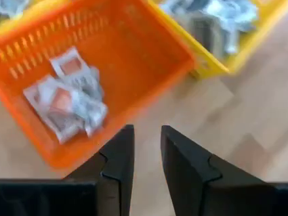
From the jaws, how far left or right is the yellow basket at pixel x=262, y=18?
Should be 6.1 inches to the right.
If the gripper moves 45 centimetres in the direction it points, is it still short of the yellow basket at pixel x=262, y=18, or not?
no
